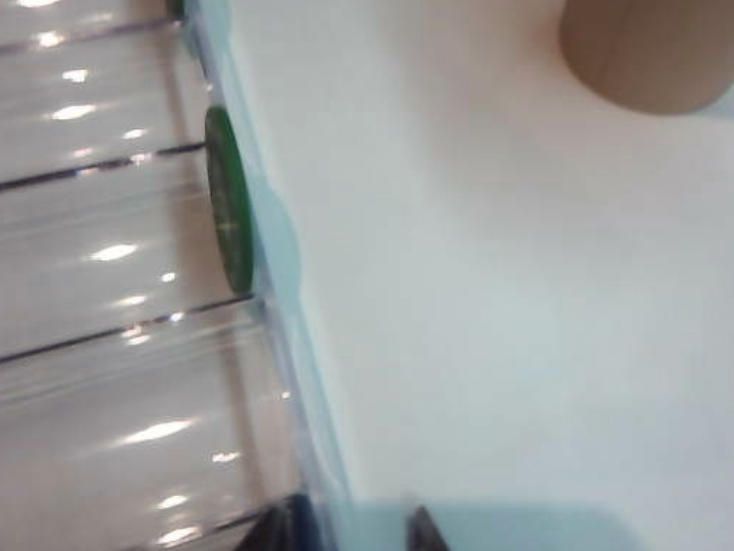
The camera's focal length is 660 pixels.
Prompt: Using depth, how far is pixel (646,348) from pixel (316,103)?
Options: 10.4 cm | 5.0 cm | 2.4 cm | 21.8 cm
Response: 10.4 cm

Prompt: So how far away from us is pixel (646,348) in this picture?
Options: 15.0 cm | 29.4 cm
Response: 15.0 cm

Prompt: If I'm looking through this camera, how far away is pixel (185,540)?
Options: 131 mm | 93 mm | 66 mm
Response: 131 mm

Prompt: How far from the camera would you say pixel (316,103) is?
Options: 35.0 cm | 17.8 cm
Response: 17.8 cm

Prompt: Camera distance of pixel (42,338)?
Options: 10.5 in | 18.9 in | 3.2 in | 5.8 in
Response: 5.8 in

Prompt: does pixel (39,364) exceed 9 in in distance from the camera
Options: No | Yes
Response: No

